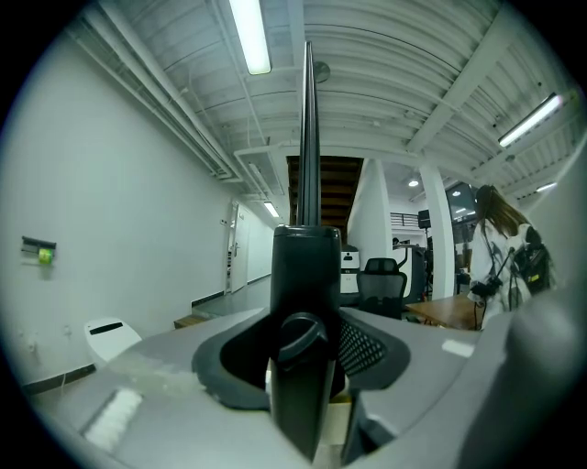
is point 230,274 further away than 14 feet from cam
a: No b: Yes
a
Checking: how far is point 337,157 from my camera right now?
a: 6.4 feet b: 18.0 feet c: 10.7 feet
a
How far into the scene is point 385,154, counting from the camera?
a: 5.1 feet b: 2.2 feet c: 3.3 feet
a
